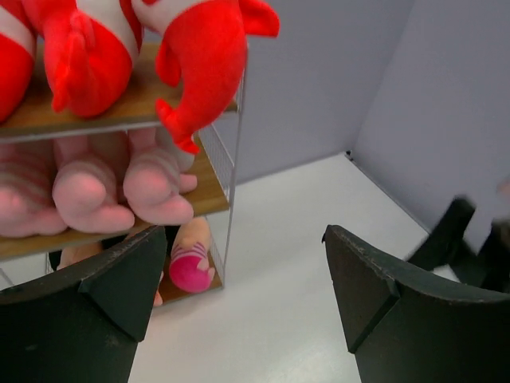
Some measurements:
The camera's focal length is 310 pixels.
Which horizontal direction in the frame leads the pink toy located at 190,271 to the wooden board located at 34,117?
Left
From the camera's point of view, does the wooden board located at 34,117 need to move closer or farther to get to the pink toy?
Farther
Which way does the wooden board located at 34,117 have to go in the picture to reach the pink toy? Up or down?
Down
